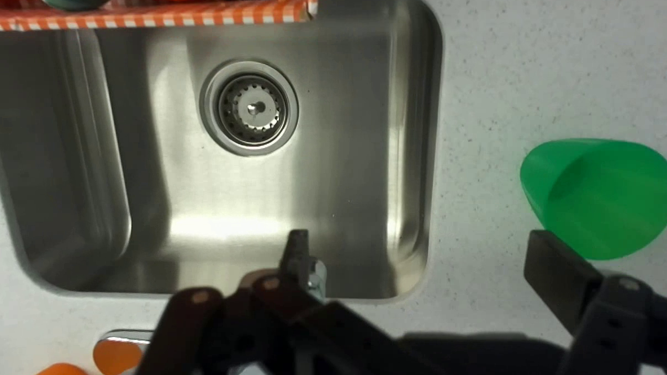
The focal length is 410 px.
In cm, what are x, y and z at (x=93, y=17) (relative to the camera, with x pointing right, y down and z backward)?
(-12.8, -9.1, -21.9)

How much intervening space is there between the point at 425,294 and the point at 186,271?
0.294 metres

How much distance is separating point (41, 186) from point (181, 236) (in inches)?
6.44

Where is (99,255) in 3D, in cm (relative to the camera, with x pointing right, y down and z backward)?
(-27.5, 8.0, -47.9)

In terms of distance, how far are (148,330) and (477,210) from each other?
0.328m

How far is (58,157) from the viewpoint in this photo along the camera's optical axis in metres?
0.447

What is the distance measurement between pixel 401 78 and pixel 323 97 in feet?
0.303

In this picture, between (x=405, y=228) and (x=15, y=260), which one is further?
(x=405, y=228)

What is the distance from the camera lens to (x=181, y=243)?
52.7 centimetres

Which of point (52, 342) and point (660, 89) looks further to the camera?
point (52, 342)

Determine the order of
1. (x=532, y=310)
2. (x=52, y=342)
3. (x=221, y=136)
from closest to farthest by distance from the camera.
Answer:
(x=532, y=310), (x=52, y=342), (x=221, y=136)

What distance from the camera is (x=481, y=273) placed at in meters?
0.356

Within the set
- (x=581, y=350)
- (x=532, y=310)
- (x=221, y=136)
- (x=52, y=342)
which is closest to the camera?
(x=581, y=350)

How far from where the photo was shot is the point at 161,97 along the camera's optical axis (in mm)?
485

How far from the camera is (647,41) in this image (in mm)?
292

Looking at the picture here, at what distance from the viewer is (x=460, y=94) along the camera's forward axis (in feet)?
1.026

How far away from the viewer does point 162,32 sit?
1.510 feet

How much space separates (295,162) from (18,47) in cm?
29.2

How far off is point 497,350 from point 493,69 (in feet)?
0.860

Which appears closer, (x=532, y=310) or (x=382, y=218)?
(x=532, y=310)

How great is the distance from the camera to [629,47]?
29.4 cm

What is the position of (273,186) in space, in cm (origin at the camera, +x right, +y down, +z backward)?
(-7.5, -0.2, -51.1)

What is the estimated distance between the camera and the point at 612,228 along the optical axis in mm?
282
